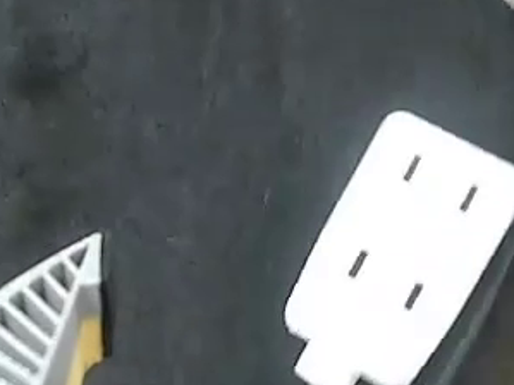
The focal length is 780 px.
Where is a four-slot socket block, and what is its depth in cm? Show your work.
Pixel: (406, 251)
Edges: (324, 227), (462, 304)
Size in the image = √((462 - 324)² + (304 - 227)²) = 158 px
Physical size ≈ 3.0 cm
Distance from the camera = focal length × physical size / size in the image = 780 × 3.0 / 158 = 14.8 cm
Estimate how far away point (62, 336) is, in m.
0.10
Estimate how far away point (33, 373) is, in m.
0.10
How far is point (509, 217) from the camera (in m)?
0.15
